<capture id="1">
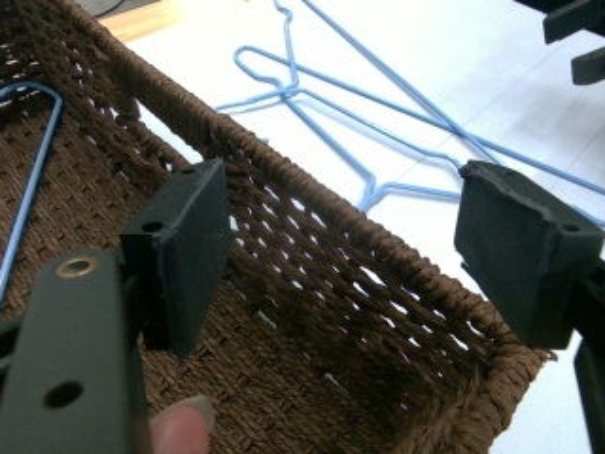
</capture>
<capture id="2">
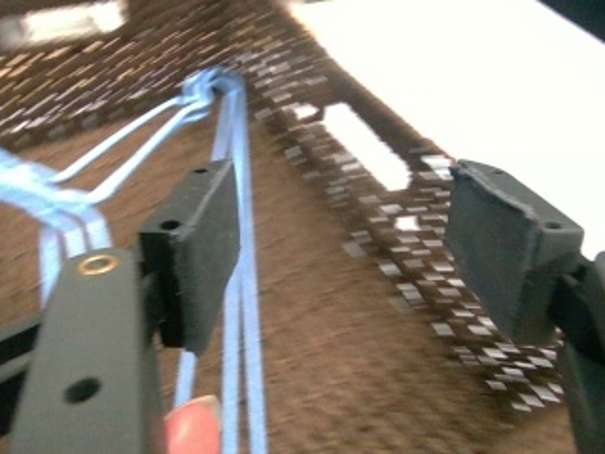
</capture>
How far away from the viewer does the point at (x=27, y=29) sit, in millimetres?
278
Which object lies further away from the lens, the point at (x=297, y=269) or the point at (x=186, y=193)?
point at (x=297, y=269)
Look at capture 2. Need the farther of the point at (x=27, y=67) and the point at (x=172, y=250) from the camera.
point at (x=27, y=67)
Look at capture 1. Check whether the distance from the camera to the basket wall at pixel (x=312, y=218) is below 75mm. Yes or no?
no
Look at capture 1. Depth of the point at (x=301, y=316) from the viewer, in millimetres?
206
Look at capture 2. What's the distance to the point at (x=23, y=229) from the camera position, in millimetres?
274
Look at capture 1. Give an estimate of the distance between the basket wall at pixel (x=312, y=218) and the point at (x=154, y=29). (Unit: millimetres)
411
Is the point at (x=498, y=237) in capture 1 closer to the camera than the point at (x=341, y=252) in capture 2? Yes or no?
yes
